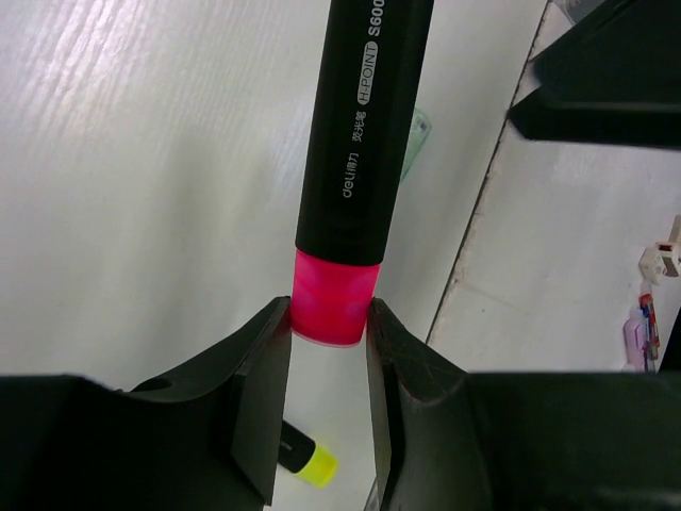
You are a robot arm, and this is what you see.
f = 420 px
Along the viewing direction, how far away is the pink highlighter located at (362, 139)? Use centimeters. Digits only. 11.2
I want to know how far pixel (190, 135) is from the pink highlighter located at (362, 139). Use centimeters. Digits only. 16.3
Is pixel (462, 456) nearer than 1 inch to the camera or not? nope
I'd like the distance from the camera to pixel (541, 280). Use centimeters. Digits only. 46.4
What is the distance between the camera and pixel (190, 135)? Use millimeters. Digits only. 239
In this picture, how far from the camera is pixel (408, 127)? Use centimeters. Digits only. 11.6
